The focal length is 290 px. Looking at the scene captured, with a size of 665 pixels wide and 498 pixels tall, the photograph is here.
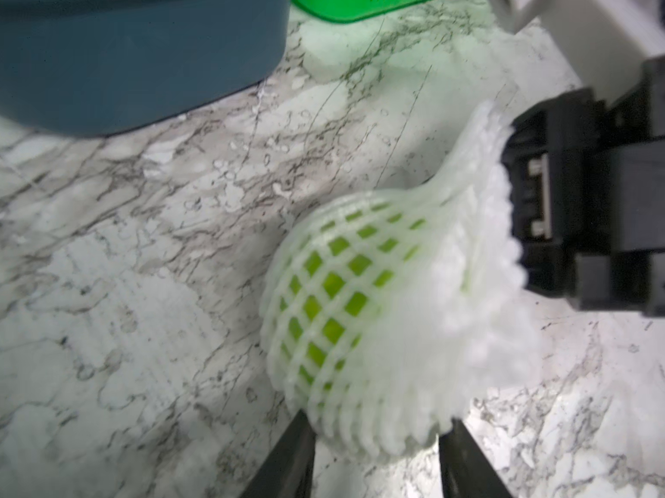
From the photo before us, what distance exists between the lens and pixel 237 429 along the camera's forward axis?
0.361 feet

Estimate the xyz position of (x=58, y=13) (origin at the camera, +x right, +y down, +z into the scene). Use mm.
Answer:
(-77, -63, 97)

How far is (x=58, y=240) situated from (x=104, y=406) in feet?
0.202

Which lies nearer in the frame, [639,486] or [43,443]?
[43,443]

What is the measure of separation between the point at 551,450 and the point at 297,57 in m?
0.251

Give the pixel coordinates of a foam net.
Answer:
[454,281]

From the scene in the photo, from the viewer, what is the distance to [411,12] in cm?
24.3

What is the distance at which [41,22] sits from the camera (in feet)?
0.321

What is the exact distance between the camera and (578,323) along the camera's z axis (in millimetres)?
155

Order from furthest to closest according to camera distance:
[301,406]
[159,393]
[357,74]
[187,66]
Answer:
[357,74], [187,66], [159,393], [301,406]

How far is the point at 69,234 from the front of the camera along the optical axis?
0.127 metres

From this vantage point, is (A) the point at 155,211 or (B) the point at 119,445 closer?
(B) the point at 119,445

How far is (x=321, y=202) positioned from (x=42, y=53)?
0.338ft

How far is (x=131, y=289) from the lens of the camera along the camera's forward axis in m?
0.123

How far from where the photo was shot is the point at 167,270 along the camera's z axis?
0.128 metres

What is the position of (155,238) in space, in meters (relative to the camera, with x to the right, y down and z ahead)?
(-0.072, -0.004, 0.132)

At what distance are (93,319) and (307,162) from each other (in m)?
0.110

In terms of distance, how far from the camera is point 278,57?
0.167 m
